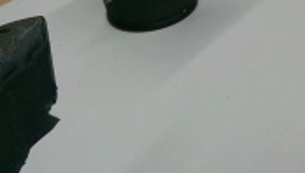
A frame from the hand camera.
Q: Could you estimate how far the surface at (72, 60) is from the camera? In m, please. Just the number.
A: 0.307
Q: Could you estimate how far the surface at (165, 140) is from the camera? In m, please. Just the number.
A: 0.218
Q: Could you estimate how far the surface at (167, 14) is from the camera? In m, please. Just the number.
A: 0.310
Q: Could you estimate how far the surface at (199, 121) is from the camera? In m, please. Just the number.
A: 0.224
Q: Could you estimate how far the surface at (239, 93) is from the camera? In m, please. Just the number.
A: 0.234
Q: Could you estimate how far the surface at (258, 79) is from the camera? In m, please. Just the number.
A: 0.239
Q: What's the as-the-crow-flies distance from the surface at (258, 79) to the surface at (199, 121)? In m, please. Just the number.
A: 0.050
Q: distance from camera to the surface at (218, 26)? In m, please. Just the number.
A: 0.297
